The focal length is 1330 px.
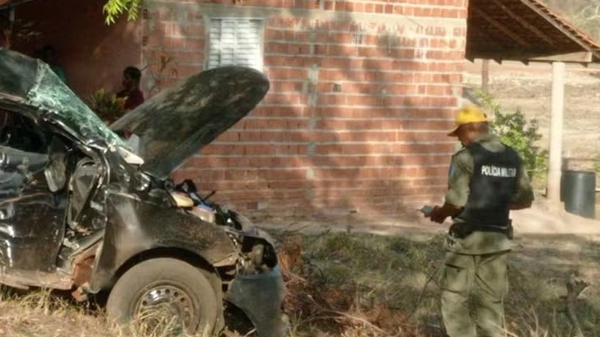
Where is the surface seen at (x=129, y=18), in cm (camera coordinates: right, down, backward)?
(-127, -112, -993)

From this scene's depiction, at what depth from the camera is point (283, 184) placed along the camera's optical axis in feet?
54.8

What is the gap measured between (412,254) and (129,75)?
368 centimetres

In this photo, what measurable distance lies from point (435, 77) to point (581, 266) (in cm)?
419

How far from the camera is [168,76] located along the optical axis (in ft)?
51.1

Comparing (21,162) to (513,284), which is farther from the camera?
(513,284)

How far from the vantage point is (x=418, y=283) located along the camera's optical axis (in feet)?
42.1

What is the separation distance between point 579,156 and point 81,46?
16.1 m

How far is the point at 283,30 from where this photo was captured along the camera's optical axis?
16.6m

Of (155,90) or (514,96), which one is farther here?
(514,96)

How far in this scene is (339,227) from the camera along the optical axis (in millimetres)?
16046

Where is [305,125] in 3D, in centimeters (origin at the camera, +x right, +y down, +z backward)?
(7, -55, -1689)

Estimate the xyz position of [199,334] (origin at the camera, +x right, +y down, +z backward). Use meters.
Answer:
(-0.66, 1.09, -8.71)

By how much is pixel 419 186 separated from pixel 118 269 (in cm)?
992

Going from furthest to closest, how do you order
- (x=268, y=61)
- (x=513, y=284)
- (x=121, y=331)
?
(x=268, y=61), (x=513, y=284), (x=121, y=331)

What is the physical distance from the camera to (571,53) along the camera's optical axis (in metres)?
19.6

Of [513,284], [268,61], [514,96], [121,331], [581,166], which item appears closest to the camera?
[121,331]

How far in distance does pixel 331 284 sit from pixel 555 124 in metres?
9.47

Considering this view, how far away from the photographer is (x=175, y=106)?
382 inches

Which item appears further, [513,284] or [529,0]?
[529,0]

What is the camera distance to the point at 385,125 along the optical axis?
17667mm

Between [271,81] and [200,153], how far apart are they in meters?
1.41

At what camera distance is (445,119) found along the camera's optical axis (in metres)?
18.3
